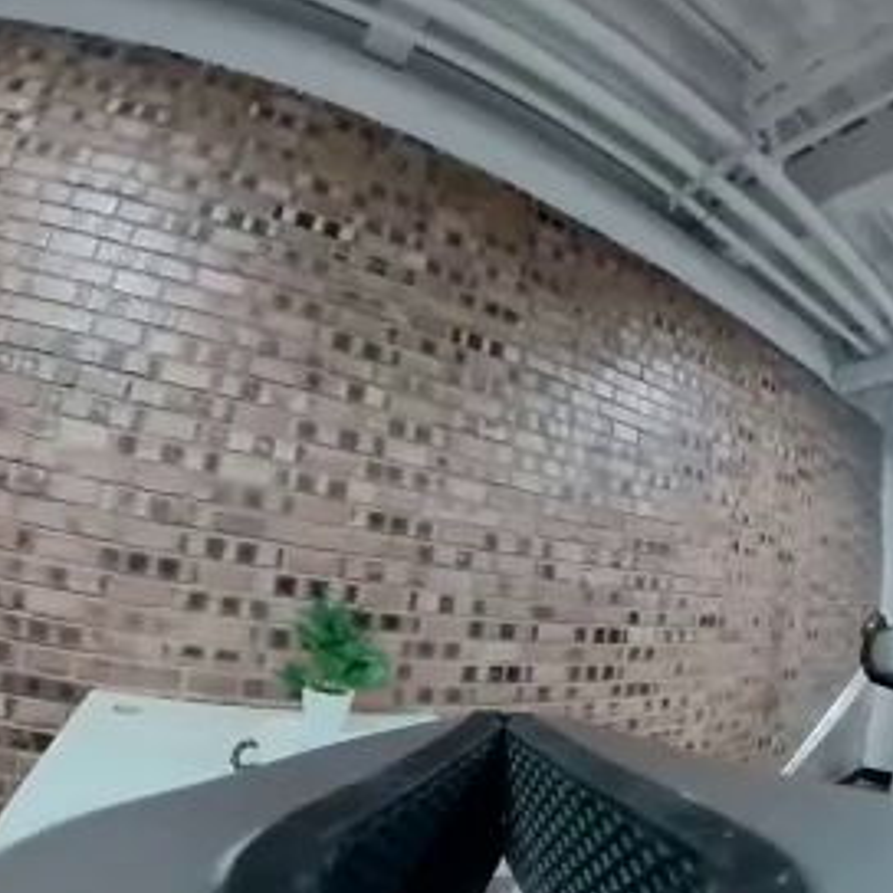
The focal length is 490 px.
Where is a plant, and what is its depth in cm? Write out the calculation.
Pixel: (343, 661)
Edges: (336, 605), (336, 691)
Size in the image = 691 − 605 = 86 px
True size ≈ 18.1 cm
Distance from the camera = focal length × true size ÷ size in the image = 490 × 18.1 ÷ 86 = 103.1 cm
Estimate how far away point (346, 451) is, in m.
1.163
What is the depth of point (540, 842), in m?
0.088
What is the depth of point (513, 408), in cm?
140.5
